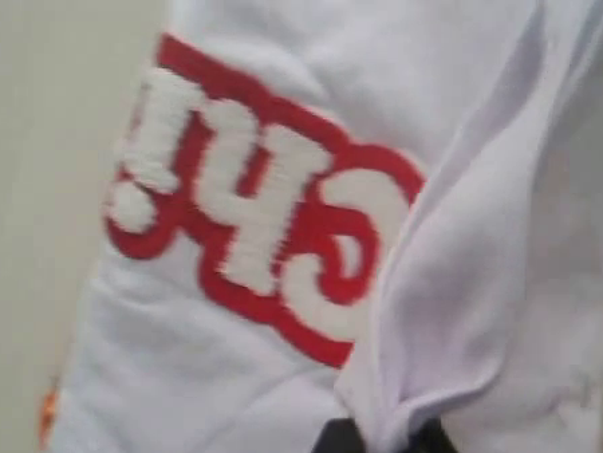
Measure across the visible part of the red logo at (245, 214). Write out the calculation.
Physical size ≈ 8.2 cm
Edge pixels: (205, 292), (301, 107)
Size in pixels = √((301 − 205)² + (292 − 107)²) = 208 px
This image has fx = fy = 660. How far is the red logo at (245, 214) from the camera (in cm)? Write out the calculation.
Depth = focal length × physical size / size in pixels = 660 × 8.2 / 208 = 26.0 cm
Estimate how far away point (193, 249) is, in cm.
26.6
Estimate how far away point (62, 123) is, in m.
0.303
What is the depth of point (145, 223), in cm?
27.1
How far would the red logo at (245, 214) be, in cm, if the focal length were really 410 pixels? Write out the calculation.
Depth = focal length × physical size / size in pixels = 410 × 8.2 / 208 = 16.2 cm
